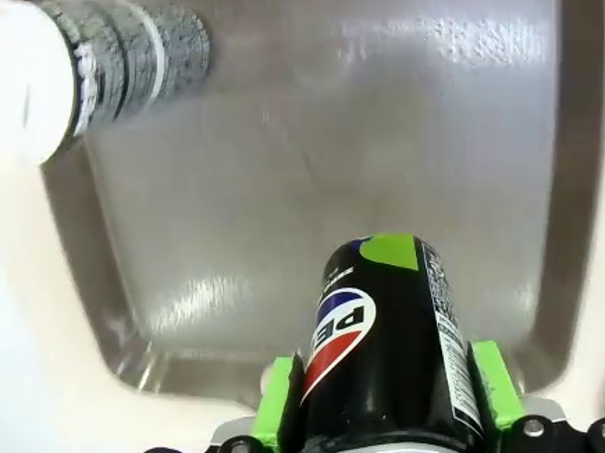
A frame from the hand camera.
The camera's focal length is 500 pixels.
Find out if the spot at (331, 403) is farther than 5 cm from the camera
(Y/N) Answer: Y
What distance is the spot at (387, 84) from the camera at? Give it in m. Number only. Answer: 0.23
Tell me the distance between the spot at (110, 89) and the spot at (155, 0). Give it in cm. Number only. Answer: 10
